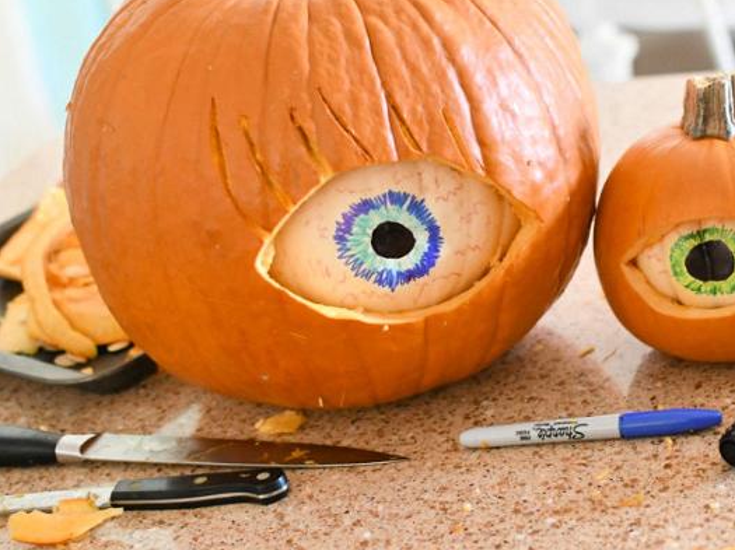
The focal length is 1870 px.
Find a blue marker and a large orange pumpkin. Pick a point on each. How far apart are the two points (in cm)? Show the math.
Blue marker: at (594, 428), depth ≈ 98.7 cm
Large orange pumpkin: at (333, 158), depth ≈ 93.5 cm
Offset in the image plane ≈ 19.4 cm
Depth offset = 98.7 - 93.5 = 5.2 cm
Total distance = √(offset in the image plane² + depth offset²) = √(19.4² + 5.2²) = 20.1 cm
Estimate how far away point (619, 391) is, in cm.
103.3
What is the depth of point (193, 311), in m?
0.978
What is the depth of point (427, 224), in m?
0.960
